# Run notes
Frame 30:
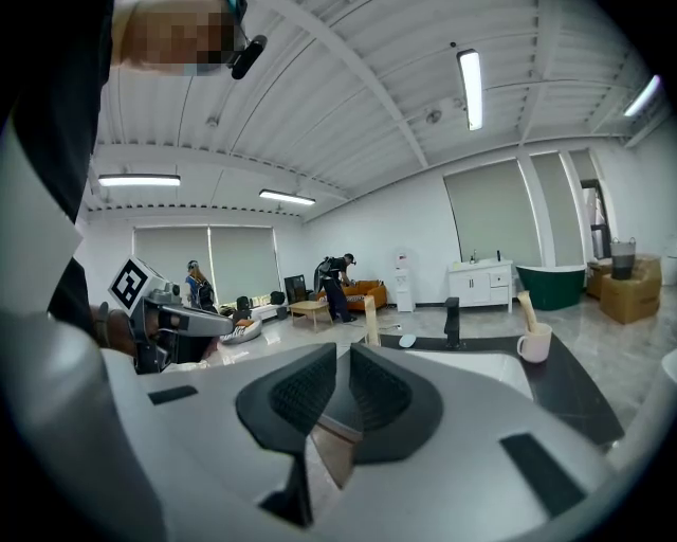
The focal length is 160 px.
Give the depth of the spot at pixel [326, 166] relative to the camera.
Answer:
Approx. 8.1 ft.
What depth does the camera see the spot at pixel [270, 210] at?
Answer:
Approx. 13.3 ft.
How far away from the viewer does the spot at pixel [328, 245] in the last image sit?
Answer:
Approx. 14.8 ft.
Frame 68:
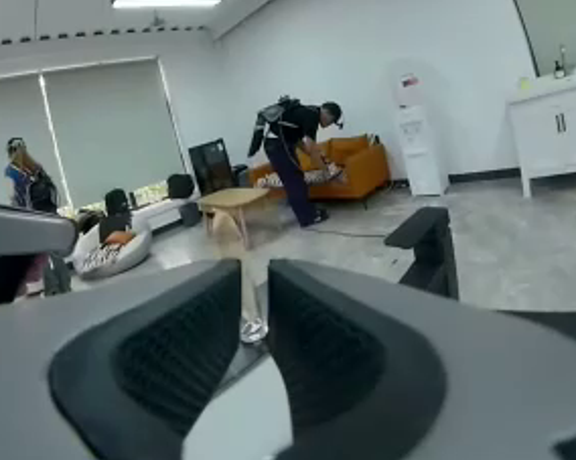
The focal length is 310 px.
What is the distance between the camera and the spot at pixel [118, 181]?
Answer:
Approx. 12.9 ft.
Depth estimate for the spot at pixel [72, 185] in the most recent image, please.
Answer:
Approx. 11.6 ft.
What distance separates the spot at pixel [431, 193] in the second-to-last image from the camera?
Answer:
Approx. 9.1 ft.
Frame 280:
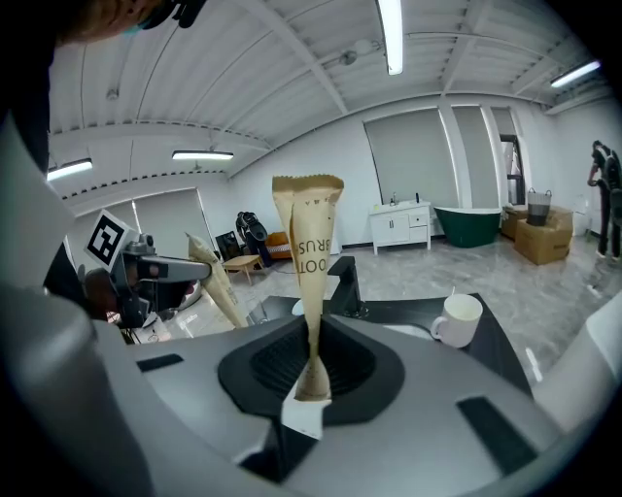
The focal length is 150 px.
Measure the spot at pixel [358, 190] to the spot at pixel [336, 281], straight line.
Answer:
Approx. 6.1 ft.
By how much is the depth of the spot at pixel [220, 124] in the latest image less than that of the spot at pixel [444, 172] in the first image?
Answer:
2.5 ft.
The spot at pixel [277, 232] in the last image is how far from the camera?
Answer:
Approx. 12.1 ft.
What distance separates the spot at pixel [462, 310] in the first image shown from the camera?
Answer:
Approx. 7.6 ft.
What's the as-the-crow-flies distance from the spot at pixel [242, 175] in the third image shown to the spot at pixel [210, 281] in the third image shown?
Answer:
Approx. 15.3 ft.
